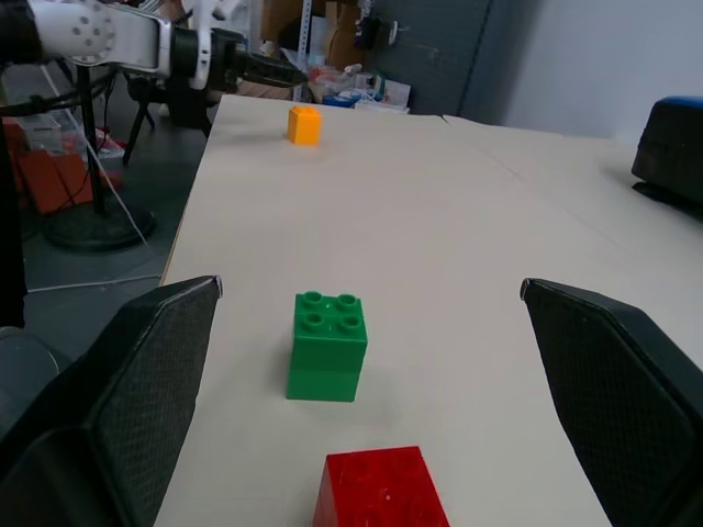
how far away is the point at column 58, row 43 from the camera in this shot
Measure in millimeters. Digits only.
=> 357
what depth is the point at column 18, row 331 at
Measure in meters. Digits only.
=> 0.358
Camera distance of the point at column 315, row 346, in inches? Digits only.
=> 7.2
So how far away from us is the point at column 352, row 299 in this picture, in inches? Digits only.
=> 8.0
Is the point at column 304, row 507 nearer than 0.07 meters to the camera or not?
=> No.
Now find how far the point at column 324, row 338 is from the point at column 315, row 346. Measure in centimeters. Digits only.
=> 0.5
